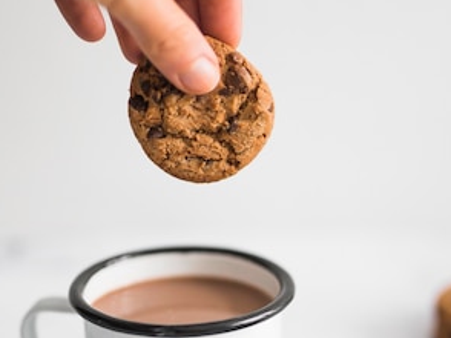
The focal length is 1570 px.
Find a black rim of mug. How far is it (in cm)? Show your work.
Pixel: (181, 328)
Edge pixels: (69, 300), (293, 292)
Span in pixels = √((293 - 69)² + (300 - 292)²) = 224 px
True span ≈ 8.6 cm
Distance from the camera = focal length × true span / span in pixels = 1570 × 8.6 / 224 = 60.3 cm
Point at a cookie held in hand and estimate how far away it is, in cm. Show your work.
Pixel: (203, 119)
Edge pixels: (132, 126), (273, 111)
Span in pixels = √((273 - 132)² + (126 - 111)²) = 142 px
True span ≈ 5.4 cm
Distance from the camera = focal length × true span / span in pixels = 1570 × 5.4 / 142 = 59.7 cm
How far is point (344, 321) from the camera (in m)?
0.781
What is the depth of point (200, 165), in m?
0.597
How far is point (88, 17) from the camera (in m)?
0.643
